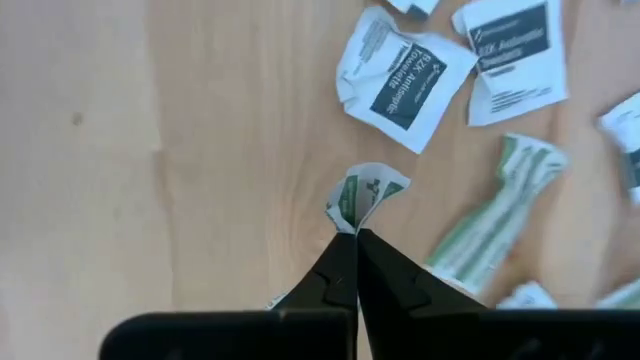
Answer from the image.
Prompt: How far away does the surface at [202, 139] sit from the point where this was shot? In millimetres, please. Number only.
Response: 150

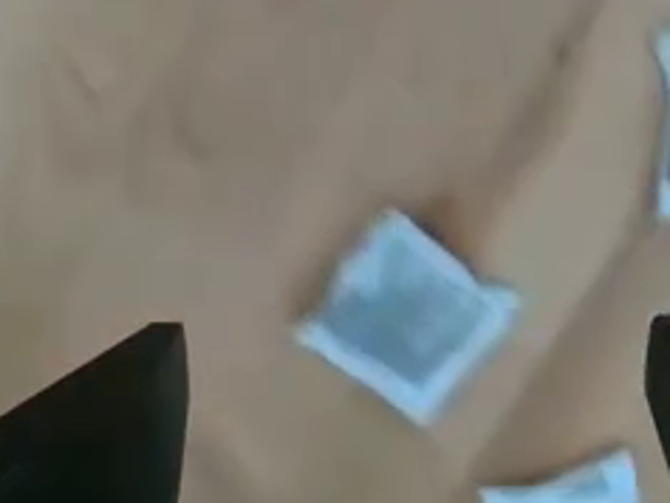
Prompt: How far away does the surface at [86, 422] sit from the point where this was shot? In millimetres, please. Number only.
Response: 79

